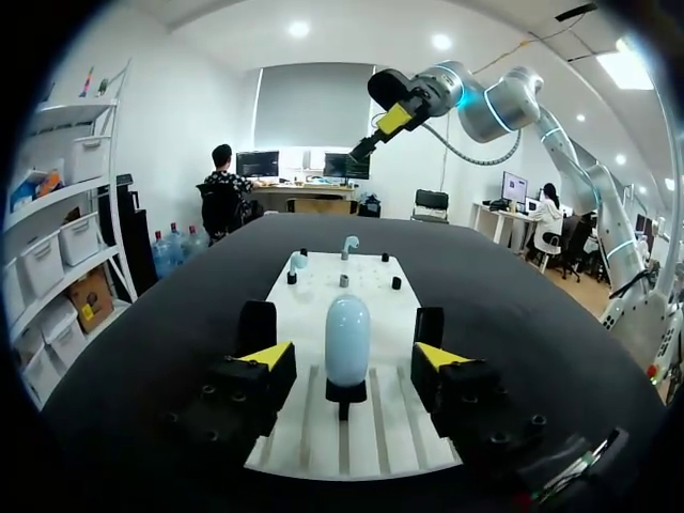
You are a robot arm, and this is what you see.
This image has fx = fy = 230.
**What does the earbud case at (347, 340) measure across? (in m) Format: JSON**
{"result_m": 0.022}

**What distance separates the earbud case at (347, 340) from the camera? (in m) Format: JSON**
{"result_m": 0.102}

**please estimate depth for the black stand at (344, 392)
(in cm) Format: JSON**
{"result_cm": 10.0}

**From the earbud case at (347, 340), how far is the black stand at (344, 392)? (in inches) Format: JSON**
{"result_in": 1.1}

